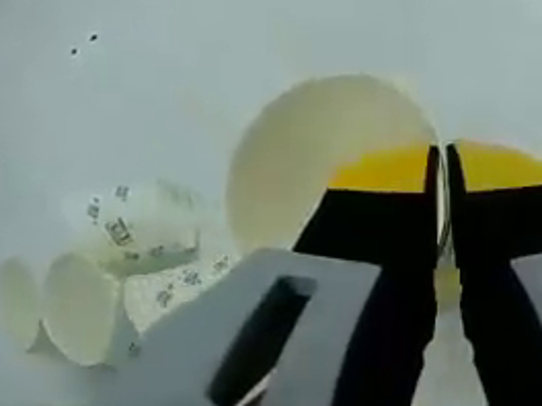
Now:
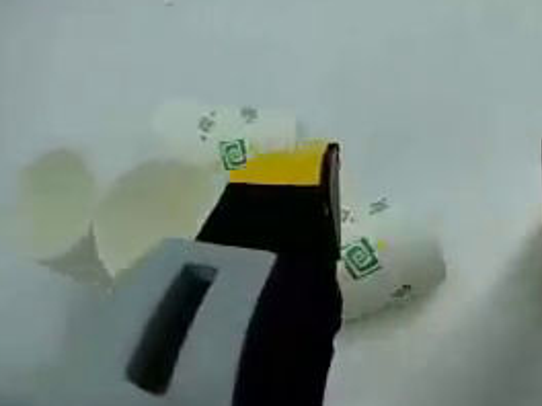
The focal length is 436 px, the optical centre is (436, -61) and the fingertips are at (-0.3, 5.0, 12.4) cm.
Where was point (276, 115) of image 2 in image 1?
[143, 187]
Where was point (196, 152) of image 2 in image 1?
[96, 236]
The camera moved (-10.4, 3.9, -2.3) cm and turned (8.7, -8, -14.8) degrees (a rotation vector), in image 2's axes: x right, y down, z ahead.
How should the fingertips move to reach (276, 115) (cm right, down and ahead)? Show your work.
In image 1: (143, 187)
Lens distortion: too large to triangulate
Estimated depth ≈ 22.3 cm
Right of the camera ≈ -9.2 cm
Down from the camera ≈ 10.1 cm
Offset = (right, down, depth) - fingertips = (-9.2, 10.1, 22.3) - (-0.3, 5.0, 12.4) = (-8.9, 5.1, 9.9) cm
Between the fingers? no
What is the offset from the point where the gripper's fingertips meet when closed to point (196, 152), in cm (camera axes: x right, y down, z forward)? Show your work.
In image 1: (96, 236)
Lens distortion: too large to triangulate
Estimated depth ≈ 18.9 cm
Right of the camera ≈ -13.1 cm
Down from the camera ≈ 11.6 cm
Offset = (right, down, depth) - fingertips = (-13.1, 11.6, 18.9) - (-0.3, 5.0, 12.4) = (-12.8, 6.6, 6.5) cm
Between the fingers? no
